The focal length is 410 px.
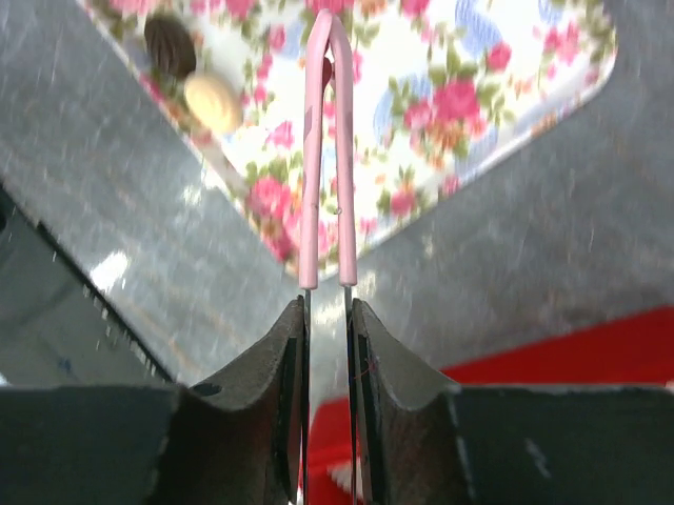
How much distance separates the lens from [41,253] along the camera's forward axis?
0.295 metres

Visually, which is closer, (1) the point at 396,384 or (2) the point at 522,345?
(1) the point at 396,384

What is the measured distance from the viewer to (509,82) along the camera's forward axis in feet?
0.729

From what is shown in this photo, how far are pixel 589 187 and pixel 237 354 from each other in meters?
0.249

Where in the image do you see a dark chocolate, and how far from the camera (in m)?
(170, 43), 0.231 m

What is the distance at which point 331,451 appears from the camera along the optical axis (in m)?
0.237

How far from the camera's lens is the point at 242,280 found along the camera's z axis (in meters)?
0.279

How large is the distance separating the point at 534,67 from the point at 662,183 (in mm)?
97

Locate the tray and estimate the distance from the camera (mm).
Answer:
(463, 105), 228 mm

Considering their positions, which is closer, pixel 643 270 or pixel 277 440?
pixel 277 440

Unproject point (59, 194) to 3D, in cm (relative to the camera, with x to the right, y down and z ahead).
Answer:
(-19.0, -4.1, 28.2)

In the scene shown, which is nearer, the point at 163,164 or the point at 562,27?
the point at 562,27

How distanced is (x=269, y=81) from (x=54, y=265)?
206mm

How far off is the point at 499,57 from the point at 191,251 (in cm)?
22.2

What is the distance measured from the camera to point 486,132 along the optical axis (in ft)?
0.756

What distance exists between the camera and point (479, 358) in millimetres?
268

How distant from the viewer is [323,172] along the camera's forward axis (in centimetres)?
24.9

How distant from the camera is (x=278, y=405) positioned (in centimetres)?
8.4

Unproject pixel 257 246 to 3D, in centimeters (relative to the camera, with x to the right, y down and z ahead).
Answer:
(-5.0, -0.4, 27.1)
